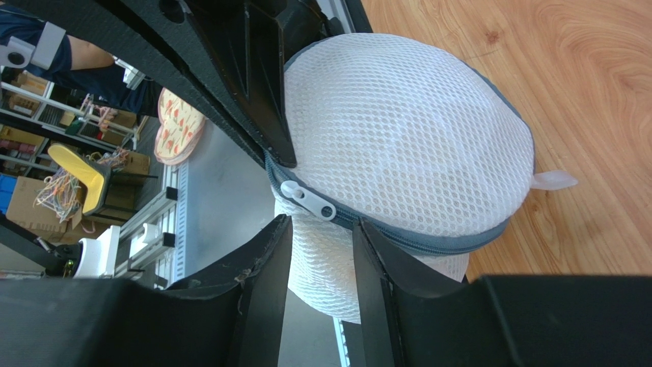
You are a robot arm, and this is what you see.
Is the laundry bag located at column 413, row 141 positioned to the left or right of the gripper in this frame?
Going by the photo, right.
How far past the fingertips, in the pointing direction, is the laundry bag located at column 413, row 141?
Something like 1.4 in.
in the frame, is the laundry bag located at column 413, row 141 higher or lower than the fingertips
The laundry bag located at column 413, row 141 is higher in the frame.
